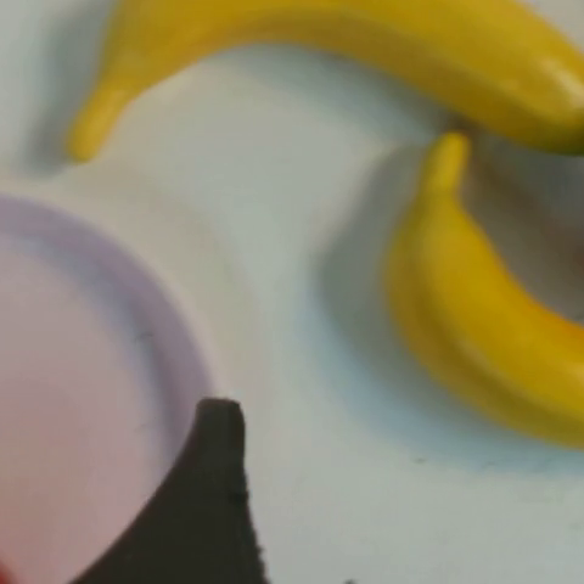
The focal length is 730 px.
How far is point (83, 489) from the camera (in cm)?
25.2
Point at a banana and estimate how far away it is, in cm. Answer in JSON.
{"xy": [509, 355], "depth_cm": 21.7}
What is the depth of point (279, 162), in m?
0.27
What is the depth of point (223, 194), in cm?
26.5
